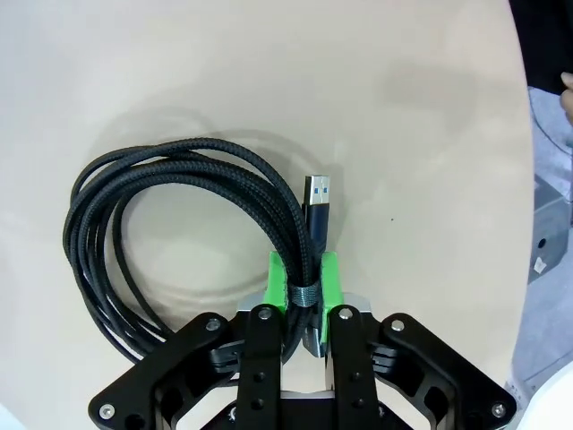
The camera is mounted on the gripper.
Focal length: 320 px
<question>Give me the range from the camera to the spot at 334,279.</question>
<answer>13.0 cm</answer>
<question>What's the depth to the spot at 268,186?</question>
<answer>13.3 cm</answer>
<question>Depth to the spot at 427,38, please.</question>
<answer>12.5 cm</answer>
